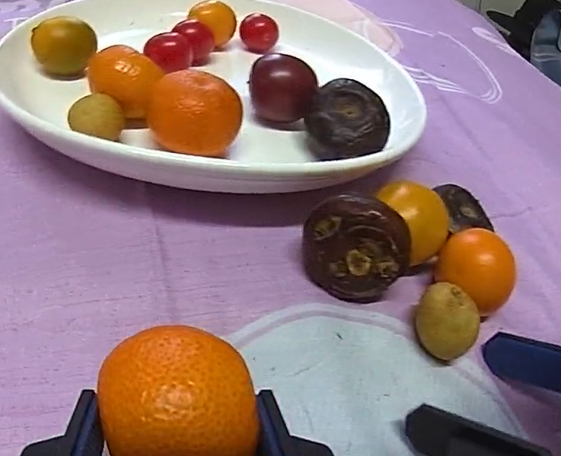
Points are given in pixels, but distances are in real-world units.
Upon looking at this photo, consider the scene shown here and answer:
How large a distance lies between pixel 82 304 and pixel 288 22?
284 millimetres

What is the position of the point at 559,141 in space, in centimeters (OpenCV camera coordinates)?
(25.9, -8.4, 37.0)

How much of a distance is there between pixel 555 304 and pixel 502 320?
0.171 ft

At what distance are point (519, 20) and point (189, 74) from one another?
4.042 feet

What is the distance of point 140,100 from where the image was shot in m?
0.210

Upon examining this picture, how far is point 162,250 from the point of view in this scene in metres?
0.183

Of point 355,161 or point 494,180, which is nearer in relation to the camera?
point 355,161

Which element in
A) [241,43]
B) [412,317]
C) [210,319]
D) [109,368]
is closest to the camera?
[109,368]

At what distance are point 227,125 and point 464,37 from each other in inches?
16.27

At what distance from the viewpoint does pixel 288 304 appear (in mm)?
178

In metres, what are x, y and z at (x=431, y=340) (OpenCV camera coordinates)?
(0.059, 0.041, 0.170)

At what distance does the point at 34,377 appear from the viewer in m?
0.132

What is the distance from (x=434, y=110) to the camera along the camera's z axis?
33.9cm

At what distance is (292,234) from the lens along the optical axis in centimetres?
20.7

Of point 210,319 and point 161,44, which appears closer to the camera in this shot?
point 210,319

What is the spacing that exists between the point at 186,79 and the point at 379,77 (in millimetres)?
157

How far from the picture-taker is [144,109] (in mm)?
213

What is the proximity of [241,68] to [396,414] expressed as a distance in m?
0.240

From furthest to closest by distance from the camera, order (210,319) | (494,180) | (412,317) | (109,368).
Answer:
(494,180), (412,317), (210,319), (109,368)

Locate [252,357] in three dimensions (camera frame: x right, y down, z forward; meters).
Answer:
(-0.009, 0.045, 0.159)

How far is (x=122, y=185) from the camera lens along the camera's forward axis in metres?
0.205

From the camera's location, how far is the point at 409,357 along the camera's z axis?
175mm
